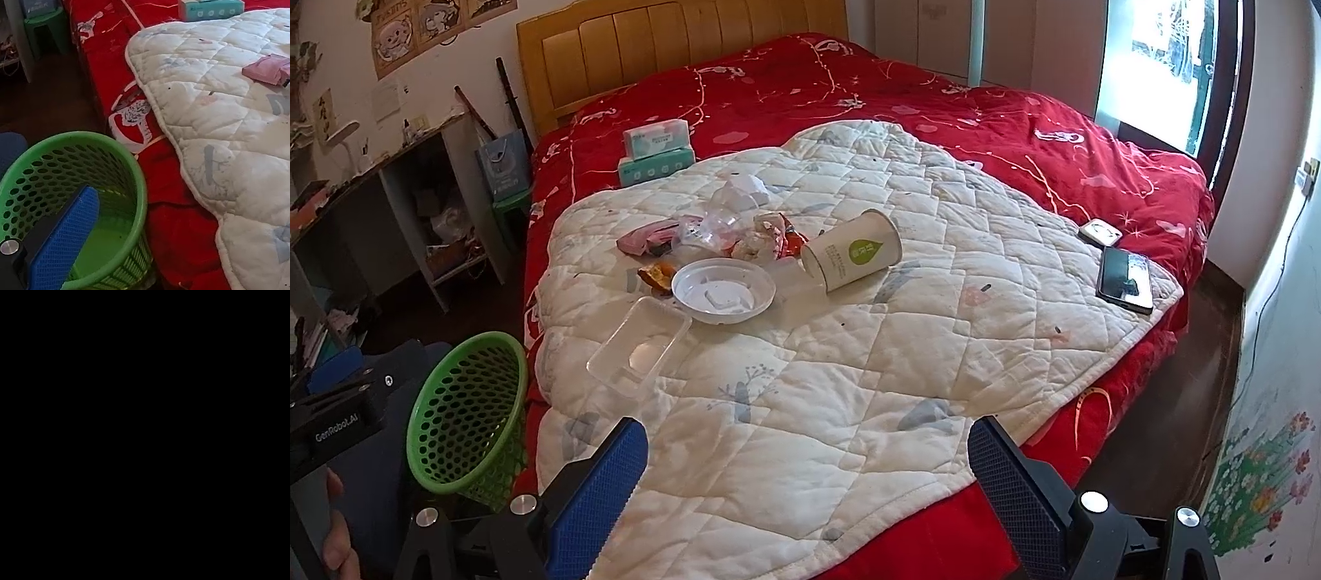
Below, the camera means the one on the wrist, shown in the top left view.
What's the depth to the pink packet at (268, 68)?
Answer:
Around 37.0cm.
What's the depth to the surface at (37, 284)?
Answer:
Around 7.4cm.
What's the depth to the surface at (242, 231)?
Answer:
Around 25.8cm.
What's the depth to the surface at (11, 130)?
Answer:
Around 127.8cm.
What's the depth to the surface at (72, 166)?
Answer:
Around 53.3cm.
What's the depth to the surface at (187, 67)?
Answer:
Around 44.8cm.
